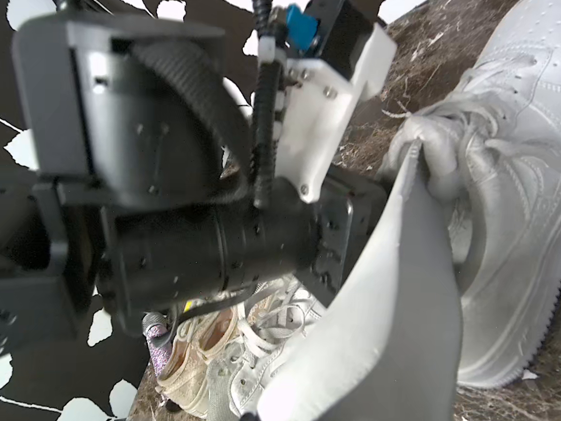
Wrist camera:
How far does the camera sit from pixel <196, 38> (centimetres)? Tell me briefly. Looking through the camera, pixel <196, 38> is about 11.3cm away.
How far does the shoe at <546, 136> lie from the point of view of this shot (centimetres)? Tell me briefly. The distance from the camera to the shoe at <546, 136> is 21.1cm.
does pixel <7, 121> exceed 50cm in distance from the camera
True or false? true
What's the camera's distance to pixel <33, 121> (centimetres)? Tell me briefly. The camera is separated from pixel <33, 121> by 11.0cm.
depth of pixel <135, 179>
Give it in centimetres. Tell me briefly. The z-distance from the camera to pixel <135, 179> is 11.9cm.
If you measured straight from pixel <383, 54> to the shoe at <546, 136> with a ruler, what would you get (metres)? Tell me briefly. The actual distance between pixel <383, 54> and the shoe at <546, 136> is close to 0.118m.
